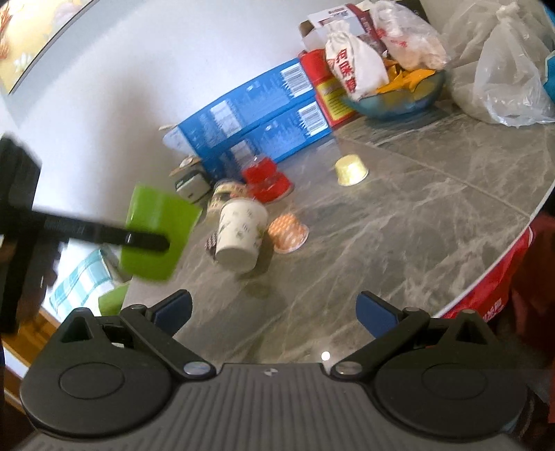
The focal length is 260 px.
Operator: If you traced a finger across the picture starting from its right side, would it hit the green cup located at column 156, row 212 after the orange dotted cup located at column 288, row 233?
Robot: yes
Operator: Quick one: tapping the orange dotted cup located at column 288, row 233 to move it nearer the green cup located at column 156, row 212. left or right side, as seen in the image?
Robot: right
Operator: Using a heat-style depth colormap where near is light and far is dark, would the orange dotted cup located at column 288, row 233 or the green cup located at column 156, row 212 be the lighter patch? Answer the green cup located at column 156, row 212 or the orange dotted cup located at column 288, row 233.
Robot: the green cup
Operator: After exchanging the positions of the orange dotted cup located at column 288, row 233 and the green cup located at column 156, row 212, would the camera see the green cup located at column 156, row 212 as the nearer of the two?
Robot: no
